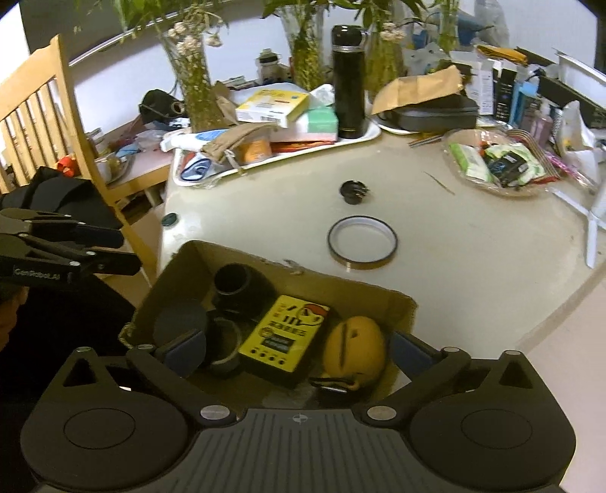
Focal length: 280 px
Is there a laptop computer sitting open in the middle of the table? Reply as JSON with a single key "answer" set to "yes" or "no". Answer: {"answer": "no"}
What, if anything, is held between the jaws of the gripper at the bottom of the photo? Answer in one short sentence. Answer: The gripper isn't holding anything.
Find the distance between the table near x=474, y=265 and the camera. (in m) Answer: Estimated at 0.318 metres.
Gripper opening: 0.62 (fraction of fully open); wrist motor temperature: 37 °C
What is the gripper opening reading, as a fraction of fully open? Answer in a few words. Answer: 0.62 of fully open
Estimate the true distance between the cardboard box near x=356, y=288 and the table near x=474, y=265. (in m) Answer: They're about 0.195 metres apart.
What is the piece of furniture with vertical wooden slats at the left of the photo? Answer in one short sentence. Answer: It is a wooden chair.
